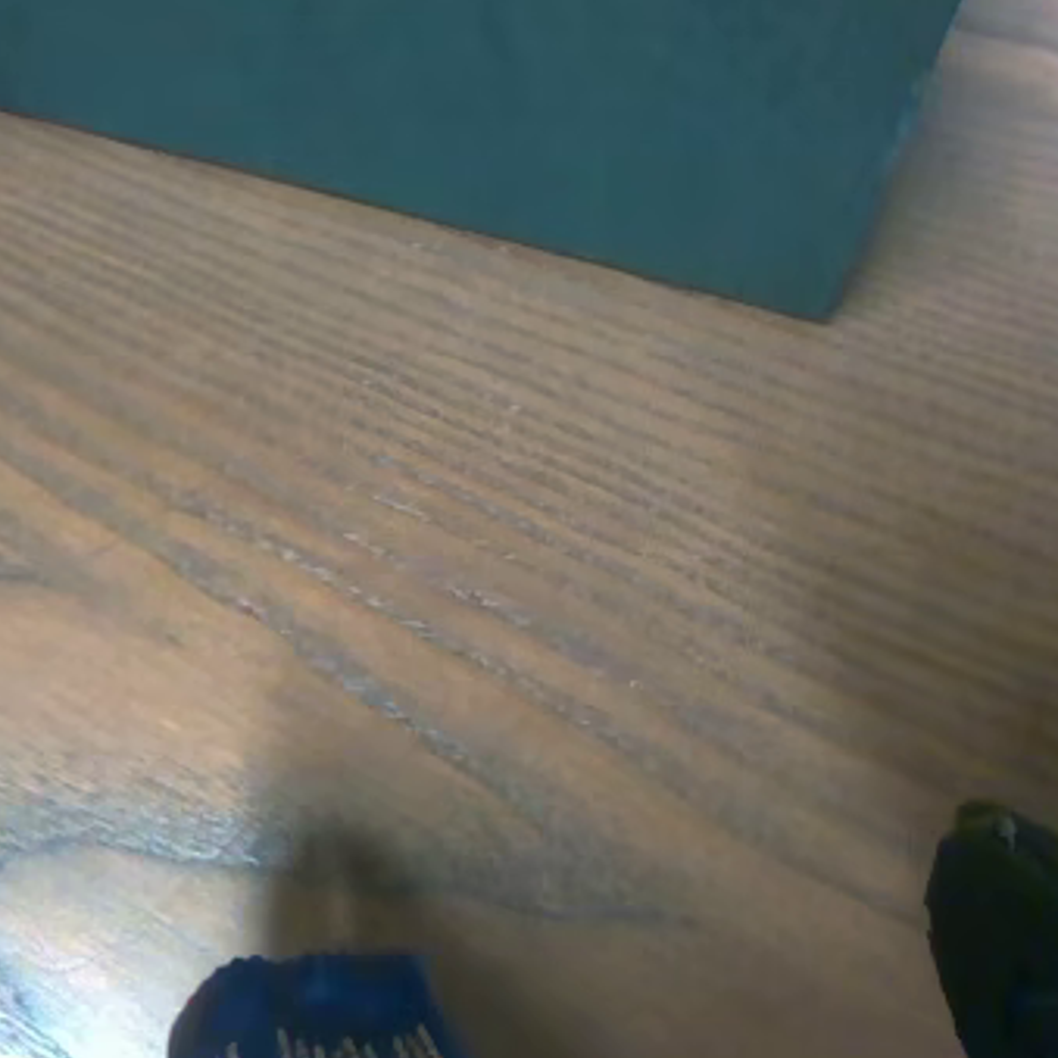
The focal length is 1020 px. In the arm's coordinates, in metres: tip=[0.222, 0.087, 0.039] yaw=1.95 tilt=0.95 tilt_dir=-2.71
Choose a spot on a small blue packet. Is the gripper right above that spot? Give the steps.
Small blue packet: pixel (323, 1015)
Going straight down, the gripper lands at: (458, 950)
Error right in the picture ≈ -0.014 m
Error up in the picture ≈ -0.009 m
Picture right, in the arm's axes = (cos(yaw), sin(yaw)) = (cos(1.95), sin(1.95)) = (-0.370, 0.929)
Picture up, in the arm's axes = (-sin(yaw), cos(yaw)) = (-0.929, -0.370)
Move = error right · picture right + error up · picture up = -0.014 · (-0.370, 0.929) + (-0.009) · (-0.929, -0.370) = (0.014, -0.010) m
Target = tip + move = (0.222, 0.087) + (0.014, -0.010) = (0.236, 0.077) m
Distance to move = √(0.014² + (-0.010)²) = 0.017 m
Lined up (within 0.02 m)? 0.017 < 0.02, so yes
